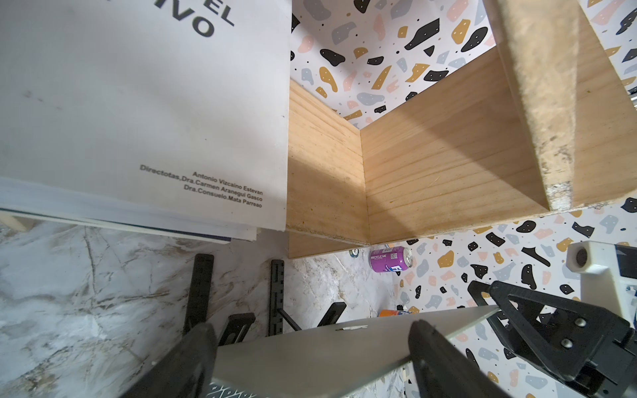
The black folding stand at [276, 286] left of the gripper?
Yep

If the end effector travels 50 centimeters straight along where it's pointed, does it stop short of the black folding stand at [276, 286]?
Nope

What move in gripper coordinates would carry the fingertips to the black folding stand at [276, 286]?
7.6 centimeters left; 24.5 centimeters down; 26.9 centimeters forward

